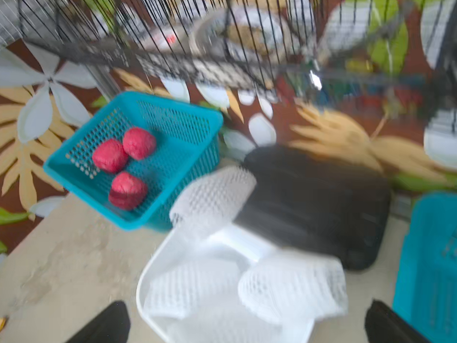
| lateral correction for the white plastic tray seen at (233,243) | 0.9 inches to the left |
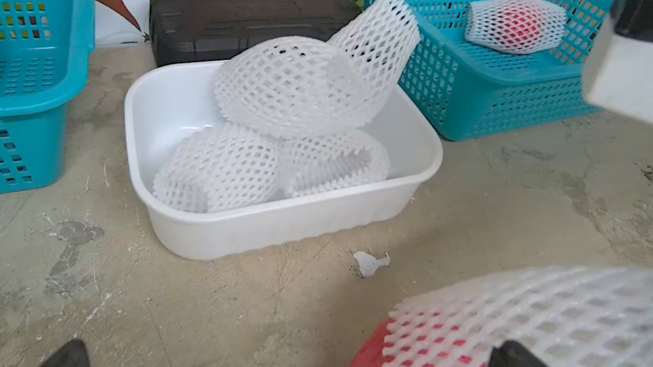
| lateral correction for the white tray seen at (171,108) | 4.2 inches to the left |
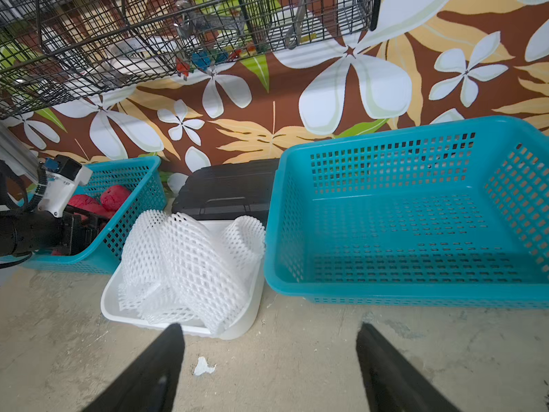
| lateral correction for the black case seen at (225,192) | 3.3 inches to the left |
